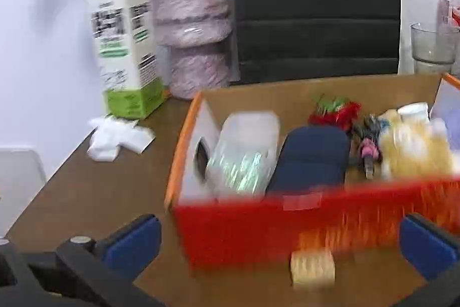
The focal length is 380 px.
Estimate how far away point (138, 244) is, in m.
0.117
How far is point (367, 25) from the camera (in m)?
0.551
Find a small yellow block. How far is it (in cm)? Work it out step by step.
Pixel: (312, 268)
Edges: (290, 271), (335, 266)
Size in pixels = sqrt((335 - 290)^2 + (271 - 266)^2) = 45 px
Actual size ≈ 3.3 cm
Depth = focal length * actual size / size in pixels = 380 * 3.3 / 45 = 27.9 cm
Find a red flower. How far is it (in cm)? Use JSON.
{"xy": [335, 110], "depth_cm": 42.4}
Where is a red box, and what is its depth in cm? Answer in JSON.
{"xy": [335, 230], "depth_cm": 26.7}
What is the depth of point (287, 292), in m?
0.257
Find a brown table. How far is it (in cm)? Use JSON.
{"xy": [84, 180], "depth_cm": 40.0}
